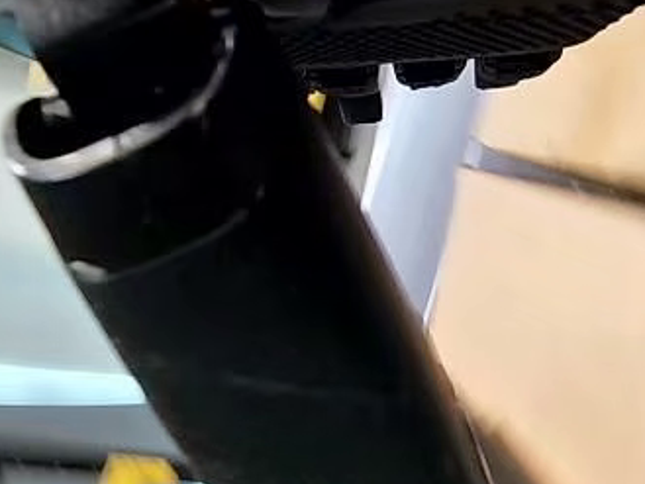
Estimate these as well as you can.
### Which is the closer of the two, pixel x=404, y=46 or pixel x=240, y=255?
pixel x=240, y=255

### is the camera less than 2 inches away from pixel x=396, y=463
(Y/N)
N

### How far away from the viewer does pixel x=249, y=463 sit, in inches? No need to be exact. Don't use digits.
three inches

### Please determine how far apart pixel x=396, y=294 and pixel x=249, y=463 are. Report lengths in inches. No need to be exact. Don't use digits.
one inch

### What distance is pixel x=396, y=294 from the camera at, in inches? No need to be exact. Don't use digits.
three inches

